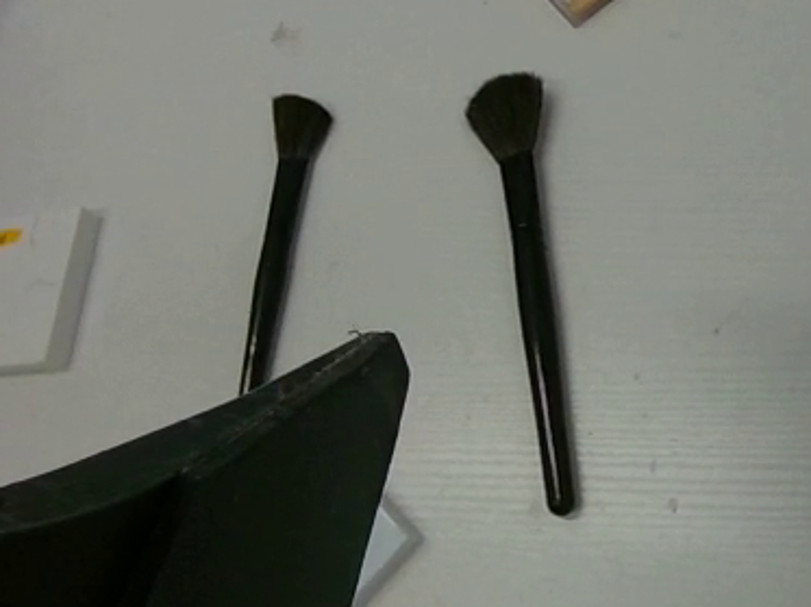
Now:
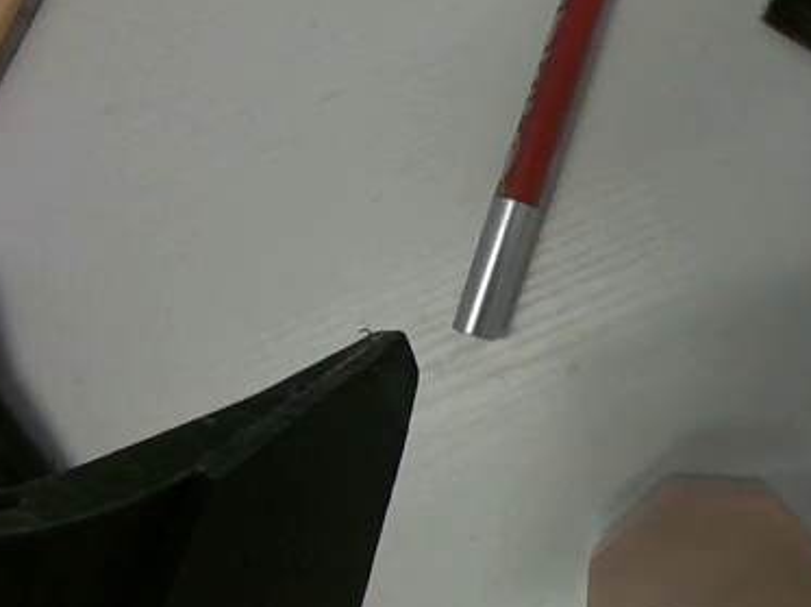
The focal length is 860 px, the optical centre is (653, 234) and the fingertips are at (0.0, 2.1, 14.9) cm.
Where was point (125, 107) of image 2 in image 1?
[683, 37]
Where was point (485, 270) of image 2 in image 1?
out of view
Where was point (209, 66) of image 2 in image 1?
[748, 33]
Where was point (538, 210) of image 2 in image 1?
out of view
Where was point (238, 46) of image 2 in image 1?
[771, 28]
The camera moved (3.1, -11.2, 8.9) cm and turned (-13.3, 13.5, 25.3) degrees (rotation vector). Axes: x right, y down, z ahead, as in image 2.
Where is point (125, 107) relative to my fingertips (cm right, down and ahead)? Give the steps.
Same point in image 1: (683, 37)
Lens distortion: small
With the camera's turn undone = (683, 37) rotated by (13.3, -13.5, -25.3) degrees = (331, -139)
Disparity in y = -139 − 107 = -246 px
Pixels from centre = -139 − 234 = -373 px
Depth = (focal length × move down − pixels from centre × move ahead) ÷ disparity = (860 × (-11.2) − (-373) × 8.9) ÷ (-246) = (-9632 − (-3319.7)) ÷ (-246) = -6312.3 ÷ (-246) = 25.7 cm
Right of the camera ≈ -16.0 cm
Down from the camera ≈ -3.8 cm
From the fingertips = (right, down, depth) − fingertips = (-16.0, -3.8, 25.7) − (0.0, 2.1, 14.9) = (-16.0, -5.9, 10.8) cm
Between the fingers? no
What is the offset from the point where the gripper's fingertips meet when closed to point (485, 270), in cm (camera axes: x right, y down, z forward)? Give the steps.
Same point in image 1: out of view, so can't triangulate
Depth by eye ≈ 23.9 cm
Right of the camera = (x − centre x) × depth ÷ focal length = (485 − 653) × 23.9 ÷ 860 = -4.7 cm
Down from the camera = (y − centre y) × depth ÷ focal length = (270 − 234) × 23.9 ÷ 860 = 1.0 cm
From the fingertips = (right, down, depth) − fingertips = (-4.7, 1.0, 23.9) − (0.0, 2.1, 14.9) = (-4.7, -1.1, 9.0) cm
Between the fingers? no
